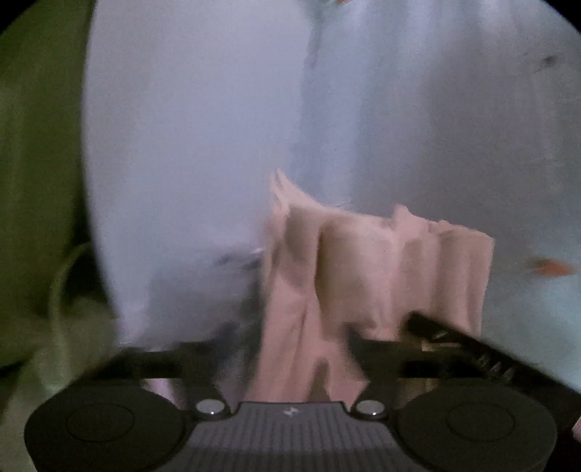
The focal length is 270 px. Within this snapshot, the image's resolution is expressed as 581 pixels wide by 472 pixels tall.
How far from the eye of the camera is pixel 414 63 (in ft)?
0.825

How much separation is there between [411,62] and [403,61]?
0.42 inches

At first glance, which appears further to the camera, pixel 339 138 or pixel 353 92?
pixel 339 138

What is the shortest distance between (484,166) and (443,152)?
0.056 m

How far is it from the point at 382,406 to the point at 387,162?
0.340 meters

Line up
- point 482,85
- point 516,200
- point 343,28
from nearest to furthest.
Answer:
point 482,85
point 516,200
point 343,28

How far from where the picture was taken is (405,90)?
0.276m

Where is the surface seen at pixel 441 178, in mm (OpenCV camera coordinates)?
(190, -98, 296)

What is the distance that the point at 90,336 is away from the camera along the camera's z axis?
8.74 inches

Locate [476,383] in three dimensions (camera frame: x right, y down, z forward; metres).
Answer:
(0.053, 0.036, 0.058)

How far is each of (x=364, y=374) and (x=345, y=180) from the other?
1.152 ft

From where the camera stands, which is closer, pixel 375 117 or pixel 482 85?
pixel 482 85

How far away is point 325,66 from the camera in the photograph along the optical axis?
315 mm

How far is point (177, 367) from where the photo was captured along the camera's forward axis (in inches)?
3.04

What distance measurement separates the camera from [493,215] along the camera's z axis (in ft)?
0.862

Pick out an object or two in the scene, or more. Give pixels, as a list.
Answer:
- pale pink garment (366, 275)

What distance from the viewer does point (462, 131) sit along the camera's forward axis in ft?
0.823

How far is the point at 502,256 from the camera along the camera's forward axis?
0.270m
